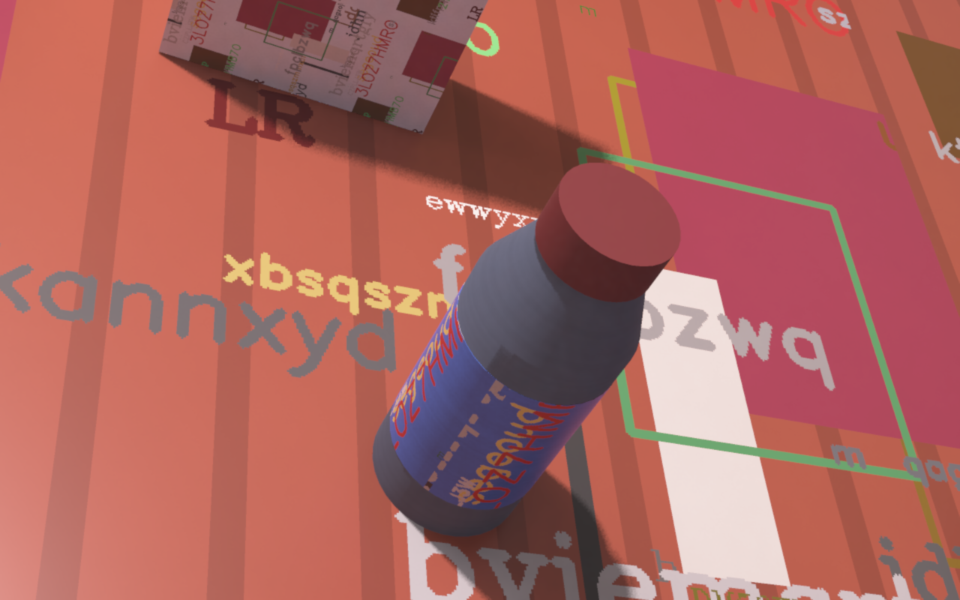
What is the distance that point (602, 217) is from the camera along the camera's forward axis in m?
0.301

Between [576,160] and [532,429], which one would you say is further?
[576,160]

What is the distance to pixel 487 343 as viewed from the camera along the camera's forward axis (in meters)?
0.317

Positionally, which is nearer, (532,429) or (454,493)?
(532,429)

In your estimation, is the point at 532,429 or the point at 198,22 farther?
the point at 198,22

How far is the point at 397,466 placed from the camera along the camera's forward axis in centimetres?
36.0

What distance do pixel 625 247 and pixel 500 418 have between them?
2.23 inches

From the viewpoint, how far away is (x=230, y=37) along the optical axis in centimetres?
43.3

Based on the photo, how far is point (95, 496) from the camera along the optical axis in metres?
0.336

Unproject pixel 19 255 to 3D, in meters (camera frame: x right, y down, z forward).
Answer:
(-0.124, -0.012, 0.371)

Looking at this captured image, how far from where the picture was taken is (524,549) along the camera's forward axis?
0.375 meters

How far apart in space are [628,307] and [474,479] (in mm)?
67

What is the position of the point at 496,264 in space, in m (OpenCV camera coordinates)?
(0.004, -0.008, 0.318)

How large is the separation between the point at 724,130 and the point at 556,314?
9.68 inches

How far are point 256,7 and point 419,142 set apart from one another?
0.071 metres

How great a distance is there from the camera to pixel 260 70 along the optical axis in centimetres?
44.3

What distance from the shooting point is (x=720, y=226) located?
49.3cm
